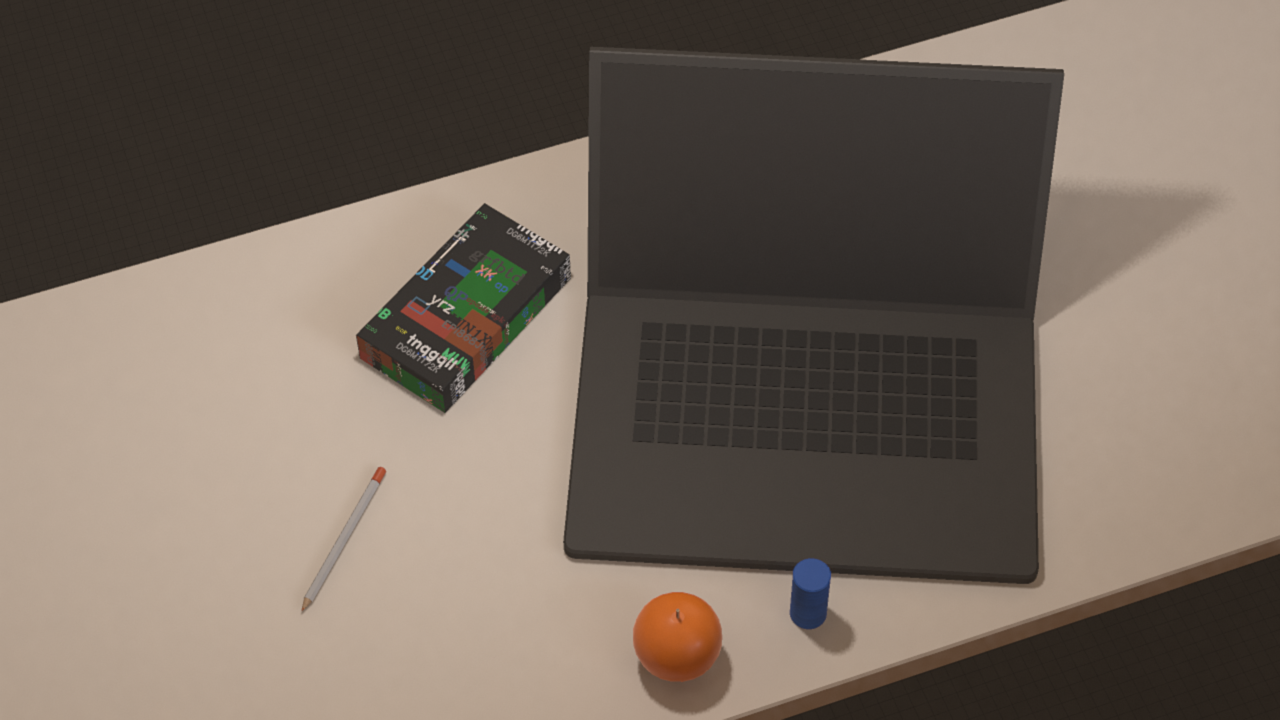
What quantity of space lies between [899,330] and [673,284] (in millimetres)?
182

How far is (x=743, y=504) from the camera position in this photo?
194.4 centimetres

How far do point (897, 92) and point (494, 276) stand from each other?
1.154 feet

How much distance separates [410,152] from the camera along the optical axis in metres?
3.044

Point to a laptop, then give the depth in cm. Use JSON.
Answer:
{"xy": [812, 314], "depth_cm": 204.1}

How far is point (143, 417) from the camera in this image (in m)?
2.006

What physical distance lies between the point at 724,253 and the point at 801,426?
152 mm

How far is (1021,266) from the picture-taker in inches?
79.17

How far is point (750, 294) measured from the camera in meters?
2.043

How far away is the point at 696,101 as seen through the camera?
194.9 centimetres

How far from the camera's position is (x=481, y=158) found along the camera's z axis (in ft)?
9.969

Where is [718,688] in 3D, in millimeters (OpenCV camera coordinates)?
(57, 239, 1871)

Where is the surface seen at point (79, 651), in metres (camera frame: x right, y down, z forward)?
(-0.412, 0.214, 1.892)

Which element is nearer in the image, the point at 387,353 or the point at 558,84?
the point at 387,353

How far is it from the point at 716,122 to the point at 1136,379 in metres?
0.389

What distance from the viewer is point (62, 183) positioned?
3022 millimetres

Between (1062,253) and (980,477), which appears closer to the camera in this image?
(980,477)

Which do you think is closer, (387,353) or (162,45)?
(387,353)

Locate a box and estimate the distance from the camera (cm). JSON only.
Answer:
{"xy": [464, 307], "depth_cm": 202.0}
